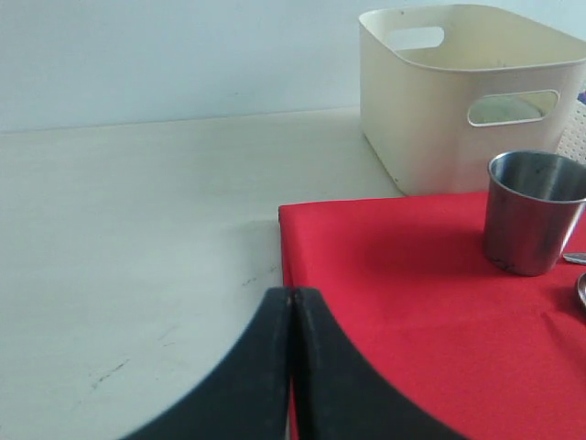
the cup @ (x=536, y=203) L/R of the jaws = Right.
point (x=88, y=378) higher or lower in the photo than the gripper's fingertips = Lower.
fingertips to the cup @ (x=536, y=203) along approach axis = 8.5 inches.
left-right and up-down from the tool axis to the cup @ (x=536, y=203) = Right 7.1 inches / down 2.0 inches.
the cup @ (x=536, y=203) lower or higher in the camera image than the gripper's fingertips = Higher.
